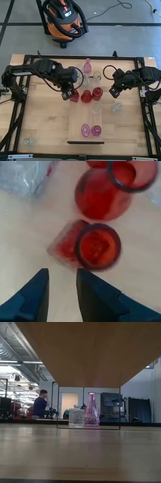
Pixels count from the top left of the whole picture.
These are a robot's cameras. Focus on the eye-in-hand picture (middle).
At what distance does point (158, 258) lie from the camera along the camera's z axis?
27.9 centimetres

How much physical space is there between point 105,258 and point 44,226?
0.416 feet

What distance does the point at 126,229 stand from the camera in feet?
0.89

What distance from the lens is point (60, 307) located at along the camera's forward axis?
0.39 metres

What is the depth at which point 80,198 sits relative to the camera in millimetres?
224

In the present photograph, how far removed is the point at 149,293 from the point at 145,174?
0.17 meters

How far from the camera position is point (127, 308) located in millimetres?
66

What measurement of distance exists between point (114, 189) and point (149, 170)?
0.110ft

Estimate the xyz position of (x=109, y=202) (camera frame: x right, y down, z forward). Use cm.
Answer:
(2.9, -4.0, 20.7)

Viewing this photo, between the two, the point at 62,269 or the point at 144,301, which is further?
the point at 62,269

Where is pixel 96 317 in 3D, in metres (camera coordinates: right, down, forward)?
(0.006, 0.030, 0.077)

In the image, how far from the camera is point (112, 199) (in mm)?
203

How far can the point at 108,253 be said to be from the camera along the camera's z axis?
14.5cm

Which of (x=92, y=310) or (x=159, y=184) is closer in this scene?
(x=92, y=310)

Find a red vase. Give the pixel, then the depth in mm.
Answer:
[92, 247], 145 mm

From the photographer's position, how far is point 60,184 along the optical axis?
255 millimetres

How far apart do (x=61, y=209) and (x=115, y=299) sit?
0.20m

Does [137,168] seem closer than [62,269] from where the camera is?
Yes
